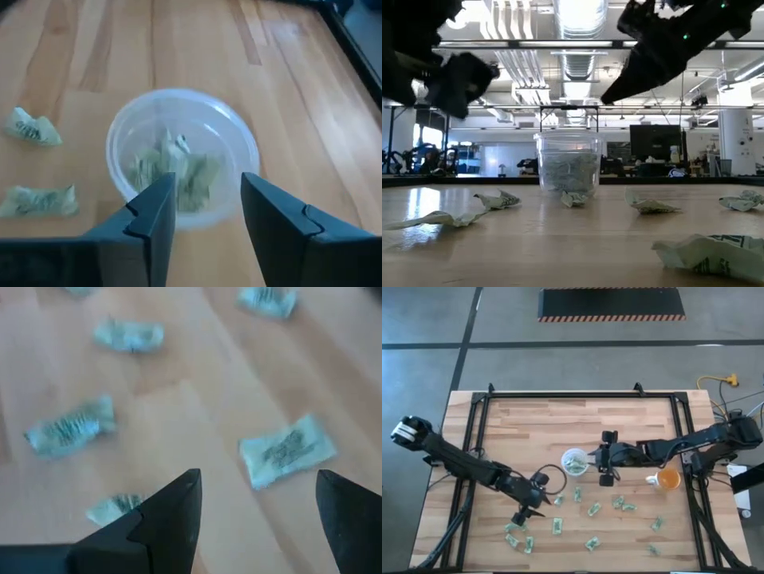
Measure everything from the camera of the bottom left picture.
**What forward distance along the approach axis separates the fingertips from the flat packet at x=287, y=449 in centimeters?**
approximately 8.6 centimetres

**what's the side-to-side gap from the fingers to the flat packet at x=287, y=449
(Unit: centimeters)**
right by 2.5 centimetres

